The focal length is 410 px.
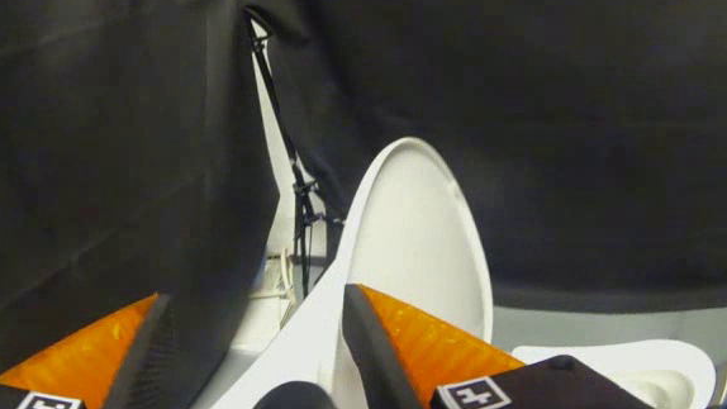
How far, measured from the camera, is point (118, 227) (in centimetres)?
71.6

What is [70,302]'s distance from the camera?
2.008 ft

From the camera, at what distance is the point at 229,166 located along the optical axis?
1048 millimetres

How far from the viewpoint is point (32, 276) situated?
0.533 m

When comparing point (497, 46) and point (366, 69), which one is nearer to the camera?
point (497, 46)

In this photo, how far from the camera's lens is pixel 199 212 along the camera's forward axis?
3.128 feet

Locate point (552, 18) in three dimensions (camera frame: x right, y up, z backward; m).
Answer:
(0.446, 0.425, -0.759)

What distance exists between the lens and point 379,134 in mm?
1192

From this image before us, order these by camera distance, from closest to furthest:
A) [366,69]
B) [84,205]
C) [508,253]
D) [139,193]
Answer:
[84,205] → [139,193] → [366,69] → [508,253]

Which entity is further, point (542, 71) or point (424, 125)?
point (424, 125)

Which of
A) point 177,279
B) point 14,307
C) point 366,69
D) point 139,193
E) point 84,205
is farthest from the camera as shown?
point 366,69

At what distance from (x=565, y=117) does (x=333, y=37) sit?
654mm

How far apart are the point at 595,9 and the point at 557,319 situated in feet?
3.576

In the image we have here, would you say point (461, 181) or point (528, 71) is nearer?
point (528, 71)

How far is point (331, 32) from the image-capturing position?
102.3 centimetres

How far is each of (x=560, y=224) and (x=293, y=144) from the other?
2.878 feet

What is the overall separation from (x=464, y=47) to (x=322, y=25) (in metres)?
0.400

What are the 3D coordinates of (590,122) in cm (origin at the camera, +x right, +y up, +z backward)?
(56.3, 18.8, -88.1)

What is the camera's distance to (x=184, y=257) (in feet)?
3.011

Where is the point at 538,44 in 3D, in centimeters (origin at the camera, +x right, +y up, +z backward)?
(41.8, 37.6, -81.5)

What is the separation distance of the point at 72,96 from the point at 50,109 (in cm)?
5.7

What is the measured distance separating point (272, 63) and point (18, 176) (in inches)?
32.27

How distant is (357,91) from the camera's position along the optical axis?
3.688ft
